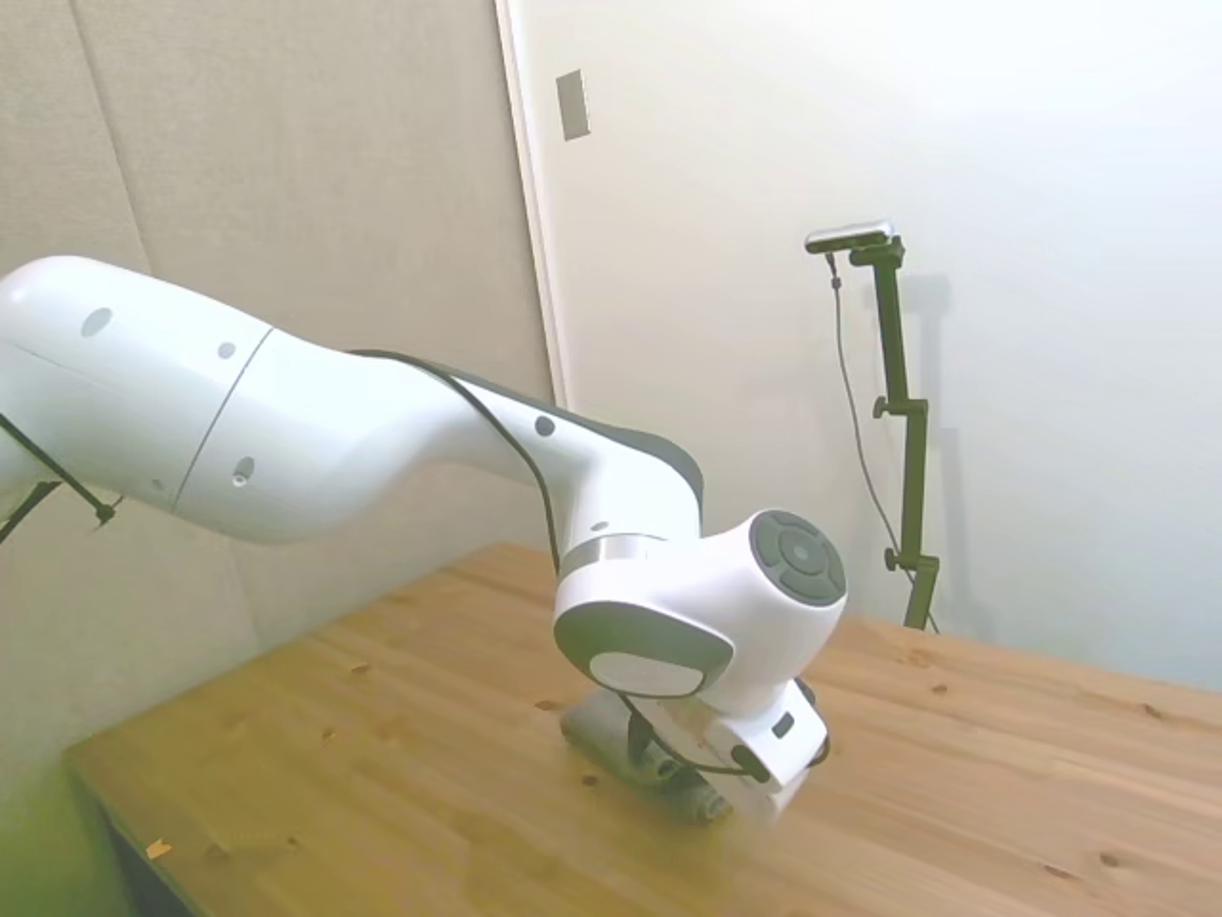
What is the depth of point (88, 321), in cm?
32.8
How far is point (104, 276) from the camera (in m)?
0.344
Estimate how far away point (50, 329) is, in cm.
32.3
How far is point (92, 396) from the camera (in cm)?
32.7
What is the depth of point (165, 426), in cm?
33.6
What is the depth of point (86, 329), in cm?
32.7
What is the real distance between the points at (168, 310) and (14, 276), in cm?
6.2
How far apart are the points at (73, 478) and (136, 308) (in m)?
0.086
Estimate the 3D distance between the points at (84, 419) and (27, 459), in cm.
3.1
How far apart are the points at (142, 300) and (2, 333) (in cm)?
5.4
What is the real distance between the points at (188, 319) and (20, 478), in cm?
10.1
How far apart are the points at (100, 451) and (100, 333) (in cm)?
5.3
